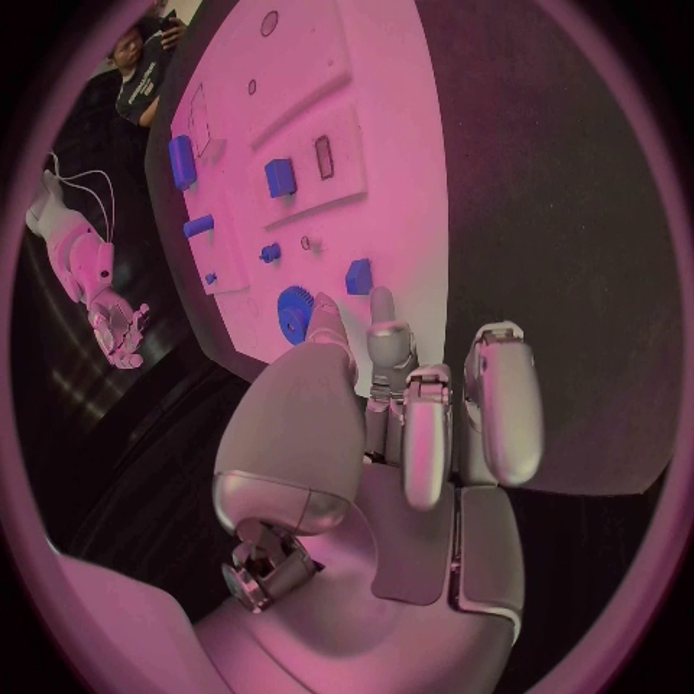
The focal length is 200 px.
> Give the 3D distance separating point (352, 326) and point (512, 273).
5.2 inches
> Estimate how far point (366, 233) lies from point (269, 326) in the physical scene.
7.0 inches
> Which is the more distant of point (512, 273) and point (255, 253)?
Point (255, 253)
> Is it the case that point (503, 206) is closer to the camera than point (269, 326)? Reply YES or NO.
YES
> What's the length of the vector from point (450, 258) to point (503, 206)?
1.7 inches
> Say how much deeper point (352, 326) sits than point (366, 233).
1.8 inches
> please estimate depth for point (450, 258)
4.4 inches
